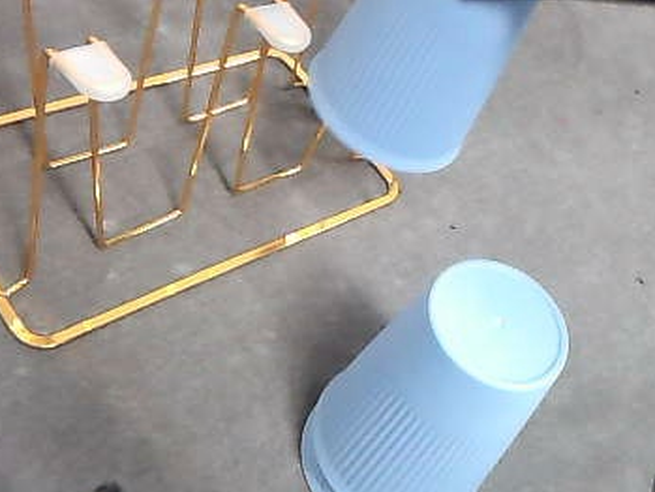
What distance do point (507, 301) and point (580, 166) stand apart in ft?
1.017

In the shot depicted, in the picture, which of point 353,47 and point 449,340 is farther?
point 353,47

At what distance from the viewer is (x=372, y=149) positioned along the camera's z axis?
0.350m

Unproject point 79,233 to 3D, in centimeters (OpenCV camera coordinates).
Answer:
(-12.3, -0.6, 43.9)

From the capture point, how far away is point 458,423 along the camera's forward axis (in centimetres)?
32.7

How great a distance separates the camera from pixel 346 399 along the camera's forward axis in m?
0.357

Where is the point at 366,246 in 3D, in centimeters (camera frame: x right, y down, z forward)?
(2.3, 0.1, 48.8)

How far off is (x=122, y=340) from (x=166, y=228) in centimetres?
7.1

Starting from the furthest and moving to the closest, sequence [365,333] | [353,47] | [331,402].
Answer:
[365,333], [331,402], [353,47]

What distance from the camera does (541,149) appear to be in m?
0.582

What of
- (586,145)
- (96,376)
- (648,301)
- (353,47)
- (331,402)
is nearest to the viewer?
(353,47)

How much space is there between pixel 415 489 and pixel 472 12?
0.626ft

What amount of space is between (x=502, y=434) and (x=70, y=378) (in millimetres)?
196

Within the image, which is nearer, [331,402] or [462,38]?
[462,38]

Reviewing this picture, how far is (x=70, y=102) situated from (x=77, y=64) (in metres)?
0.189

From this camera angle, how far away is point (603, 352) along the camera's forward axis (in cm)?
49.1

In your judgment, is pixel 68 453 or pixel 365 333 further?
pixel 365 333

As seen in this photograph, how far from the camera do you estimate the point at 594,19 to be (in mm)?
695

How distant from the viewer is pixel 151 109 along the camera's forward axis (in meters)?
0.502

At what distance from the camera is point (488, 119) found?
585mm

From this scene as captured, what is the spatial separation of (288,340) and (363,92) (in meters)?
0.149

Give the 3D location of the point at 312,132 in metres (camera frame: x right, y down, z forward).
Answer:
(-0.009, -0.069, 0.528)

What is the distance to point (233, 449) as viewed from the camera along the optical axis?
1.288 ft
